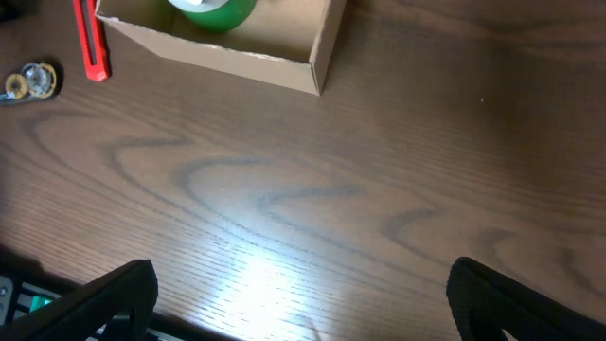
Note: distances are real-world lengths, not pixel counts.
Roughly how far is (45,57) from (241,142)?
263mm

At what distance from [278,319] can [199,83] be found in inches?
10.76

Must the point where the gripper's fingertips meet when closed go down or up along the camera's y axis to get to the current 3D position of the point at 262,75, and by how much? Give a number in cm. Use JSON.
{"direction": "up", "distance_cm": 12.8}

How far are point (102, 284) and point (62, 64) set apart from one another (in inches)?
15.79

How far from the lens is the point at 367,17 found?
323mm

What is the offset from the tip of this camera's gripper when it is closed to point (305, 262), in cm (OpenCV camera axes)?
(0.6, 6.5, 23.4)

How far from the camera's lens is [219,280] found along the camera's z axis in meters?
0.338

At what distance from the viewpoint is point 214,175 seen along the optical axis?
13.40 inches

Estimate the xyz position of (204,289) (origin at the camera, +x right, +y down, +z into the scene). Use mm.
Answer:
(-106, 134, 340)

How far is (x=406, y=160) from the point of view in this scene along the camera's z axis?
12.52 inches

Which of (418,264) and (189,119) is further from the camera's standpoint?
(189,119)

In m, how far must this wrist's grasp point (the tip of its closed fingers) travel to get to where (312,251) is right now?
0.239

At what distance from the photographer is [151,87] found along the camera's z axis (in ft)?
1.145

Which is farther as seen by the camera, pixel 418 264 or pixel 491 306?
pixel 418 264

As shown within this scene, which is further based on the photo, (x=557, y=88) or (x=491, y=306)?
(x=557, y=88)

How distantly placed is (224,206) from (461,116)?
26.7 centimetres

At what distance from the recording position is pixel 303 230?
1.080 feet

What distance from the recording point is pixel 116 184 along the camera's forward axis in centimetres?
35.3

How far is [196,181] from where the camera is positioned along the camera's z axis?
1.124ft

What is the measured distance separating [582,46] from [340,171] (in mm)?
267

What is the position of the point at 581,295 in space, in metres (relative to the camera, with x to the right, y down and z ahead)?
(0.275, 0.123, 0.298)

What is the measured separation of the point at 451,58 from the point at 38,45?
47.2 cm

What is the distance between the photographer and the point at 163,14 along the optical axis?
324 millimetres

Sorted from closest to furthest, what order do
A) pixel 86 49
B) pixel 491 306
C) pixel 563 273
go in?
pixel 491 306 < pixel 563 273 < pixel 86 49

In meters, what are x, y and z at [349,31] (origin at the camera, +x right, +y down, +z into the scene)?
(0.053, -0.146, 0.325)

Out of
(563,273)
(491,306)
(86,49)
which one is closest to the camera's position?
(491,306)

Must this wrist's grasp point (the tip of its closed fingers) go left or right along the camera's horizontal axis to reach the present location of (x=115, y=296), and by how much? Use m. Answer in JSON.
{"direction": "left", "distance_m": 0.045}
